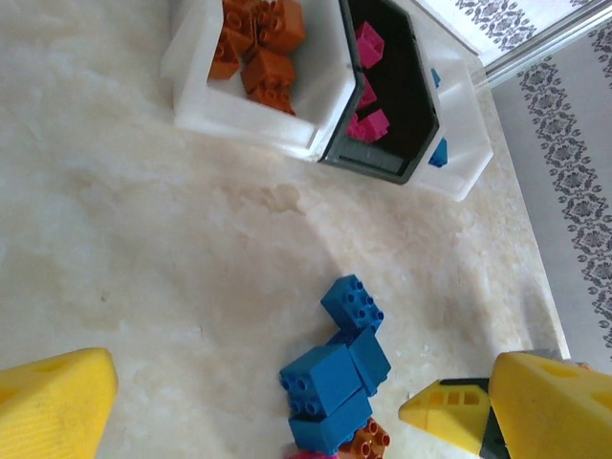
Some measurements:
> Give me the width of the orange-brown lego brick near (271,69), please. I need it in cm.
about 2.9 centimeters
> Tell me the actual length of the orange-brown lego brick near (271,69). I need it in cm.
about 4.2 centimeters
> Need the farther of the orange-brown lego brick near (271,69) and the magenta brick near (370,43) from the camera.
the magenta brick
